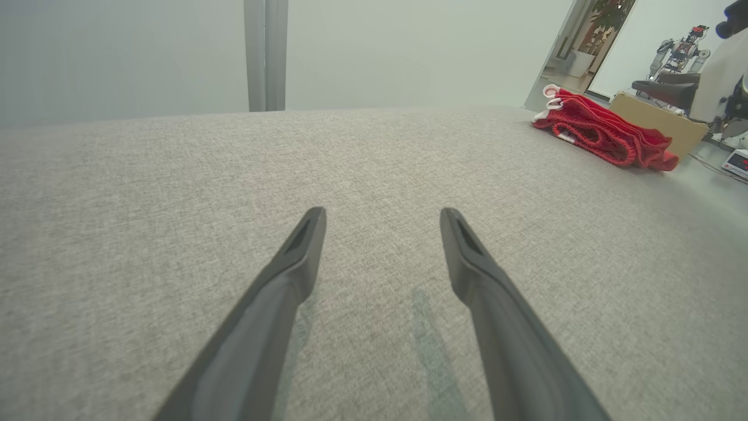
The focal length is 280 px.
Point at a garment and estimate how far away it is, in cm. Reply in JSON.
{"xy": [627, 144], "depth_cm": 32.2}
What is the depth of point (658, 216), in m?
0.248
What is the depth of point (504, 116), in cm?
43.2
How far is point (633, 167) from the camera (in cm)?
35.6
